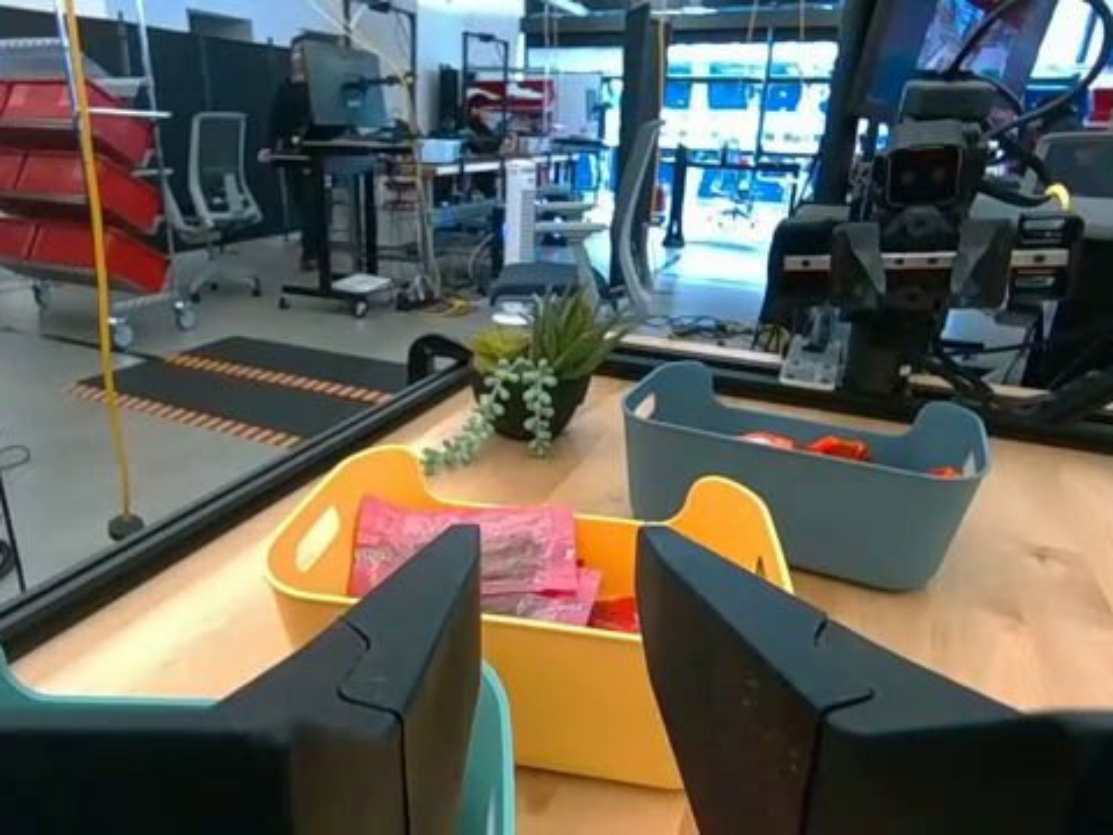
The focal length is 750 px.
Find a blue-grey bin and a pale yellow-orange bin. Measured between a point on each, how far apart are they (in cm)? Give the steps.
Blue-grey bin: pixel (866, 518), depth ≈ 39.8 cm
Pale yellow-orange bin: pixel (587, 727), depth ≈ 27.0 cm
Difference in the image plane ≈ 17.3 cm
Depth difference = 39.8 − 27.0 = 12.8 cm
Distance = √(difference in the image plane² + depth difference²) = √(17.3² + 12.8²) = 21.5 cm
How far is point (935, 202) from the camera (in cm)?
50.9
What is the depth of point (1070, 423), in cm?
62.4
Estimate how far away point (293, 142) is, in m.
4.087
